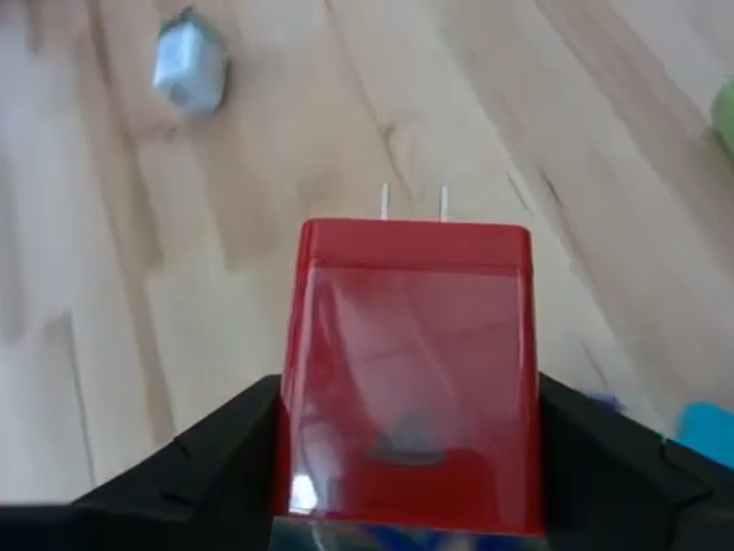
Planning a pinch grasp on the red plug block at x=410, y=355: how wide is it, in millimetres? 43 millimetres
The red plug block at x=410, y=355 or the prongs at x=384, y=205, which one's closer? the red plug block
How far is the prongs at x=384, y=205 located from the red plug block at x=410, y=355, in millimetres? 143 millimetres
